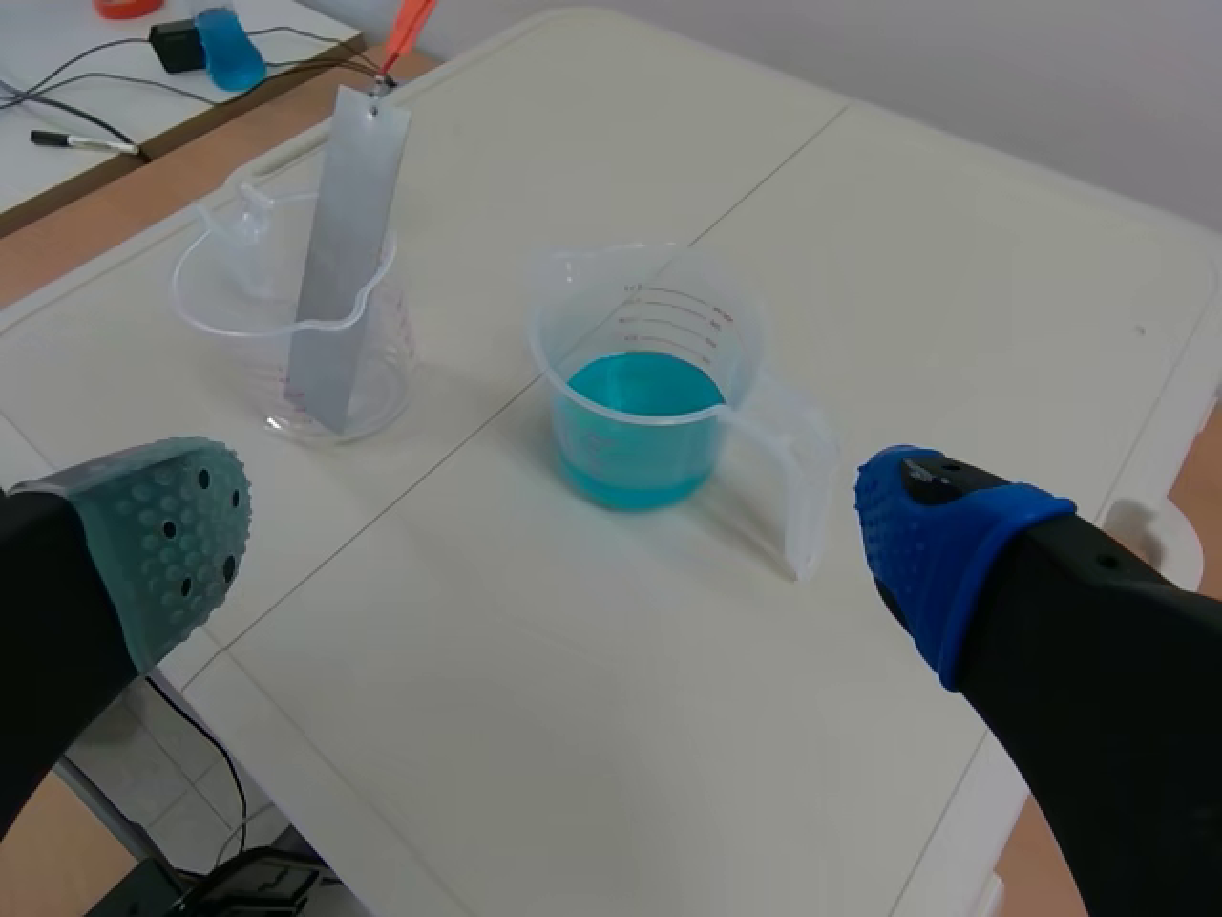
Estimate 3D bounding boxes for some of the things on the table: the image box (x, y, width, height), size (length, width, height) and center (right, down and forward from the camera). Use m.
empty clear plastic beaker: [172, 185, 242, 256], [0.107, 0.077, 0.085], [-0.140, -0.057, 0.347] m
measuring cup with blue liquid: [529, 245, 309, 334], [0.132, 0.089, 0.082], [0.024, -0.015, 0.316] m

